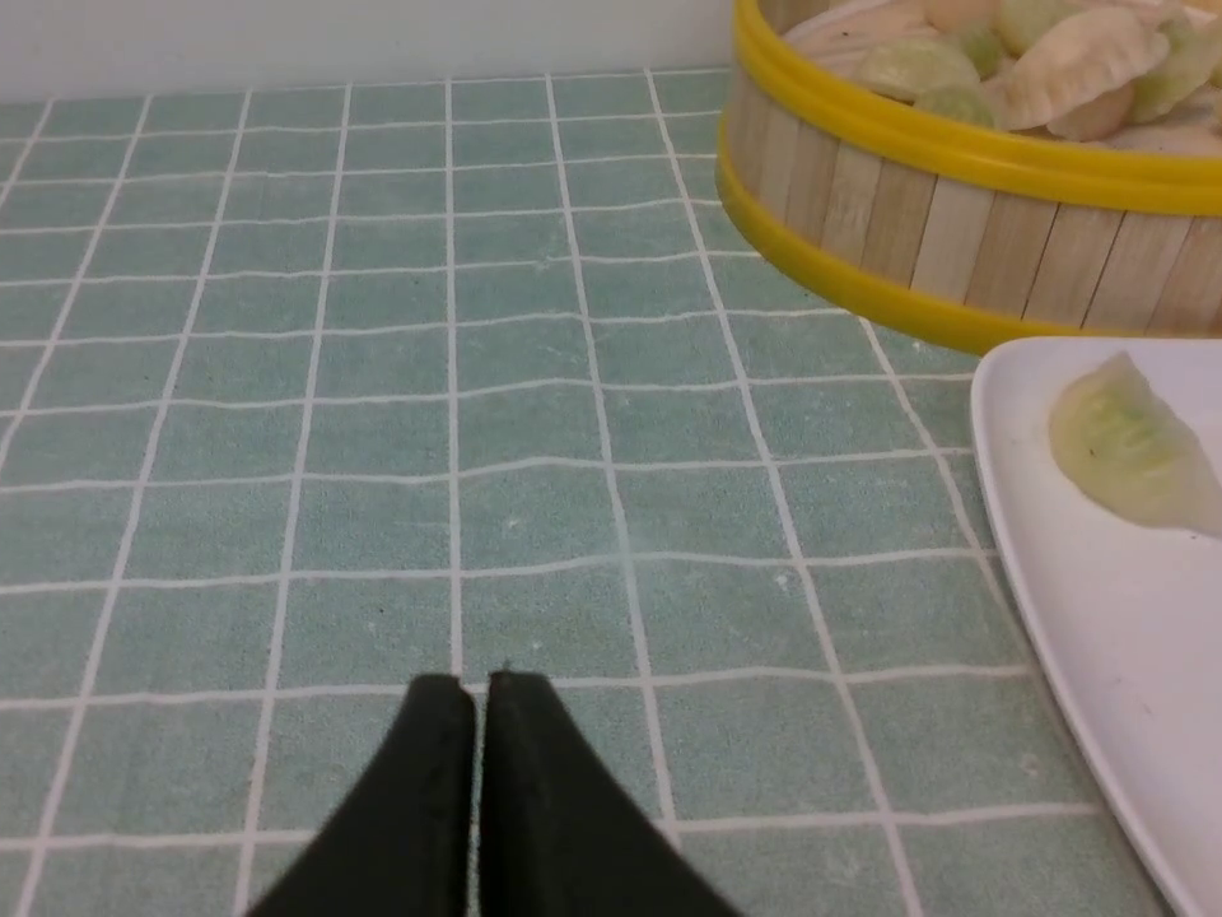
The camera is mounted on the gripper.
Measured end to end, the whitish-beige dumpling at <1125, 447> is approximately 0.050m.
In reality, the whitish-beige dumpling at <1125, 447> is 0.030m wide.
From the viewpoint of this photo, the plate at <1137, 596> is 0.293m away.
